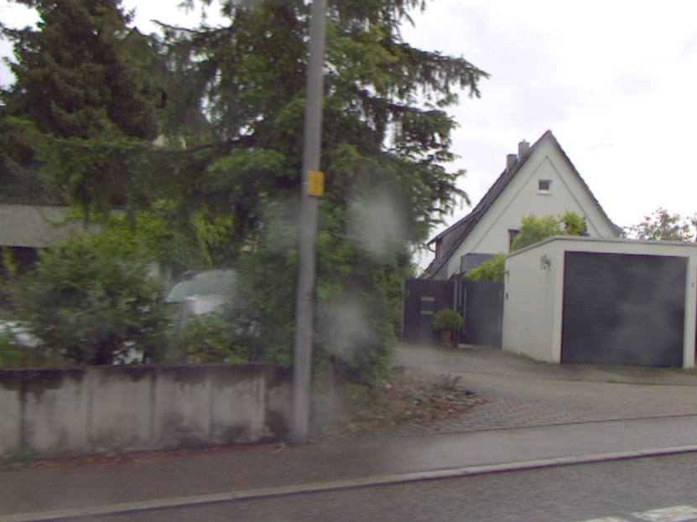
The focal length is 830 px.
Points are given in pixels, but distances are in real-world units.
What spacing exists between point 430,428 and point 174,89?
4.82 metres

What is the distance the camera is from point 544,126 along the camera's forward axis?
3559cm

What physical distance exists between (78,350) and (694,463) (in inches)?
202

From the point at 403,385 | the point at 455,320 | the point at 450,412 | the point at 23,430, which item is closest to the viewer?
the point at 23,430

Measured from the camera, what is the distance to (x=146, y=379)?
6655mm

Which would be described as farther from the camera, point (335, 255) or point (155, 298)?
point (335, 255)

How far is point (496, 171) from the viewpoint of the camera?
42034 mm

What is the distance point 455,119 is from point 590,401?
3858 millimetres

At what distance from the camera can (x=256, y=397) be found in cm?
710

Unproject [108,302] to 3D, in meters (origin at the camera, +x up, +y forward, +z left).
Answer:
(-0.33, 6.66, 1.93)

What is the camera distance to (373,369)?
10210 millimetres

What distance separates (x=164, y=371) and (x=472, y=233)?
97.3 ft

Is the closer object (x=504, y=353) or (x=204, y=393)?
(x=204, y=393)

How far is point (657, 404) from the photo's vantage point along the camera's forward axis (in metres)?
9.75

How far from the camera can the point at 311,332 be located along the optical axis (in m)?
7.76

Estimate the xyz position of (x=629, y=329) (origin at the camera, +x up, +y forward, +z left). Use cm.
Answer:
(-139, 1737, -592)

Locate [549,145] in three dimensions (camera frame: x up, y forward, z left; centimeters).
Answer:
(477, 3572, -868)

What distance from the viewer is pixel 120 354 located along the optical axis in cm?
687

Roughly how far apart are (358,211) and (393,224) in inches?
76.3

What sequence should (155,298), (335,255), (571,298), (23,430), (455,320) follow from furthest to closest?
(455,320)
(571,298)
(335,255)
(155,298)
(23,430)

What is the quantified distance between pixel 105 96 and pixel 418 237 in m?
14.5

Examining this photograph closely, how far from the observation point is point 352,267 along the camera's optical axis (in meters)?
7.95
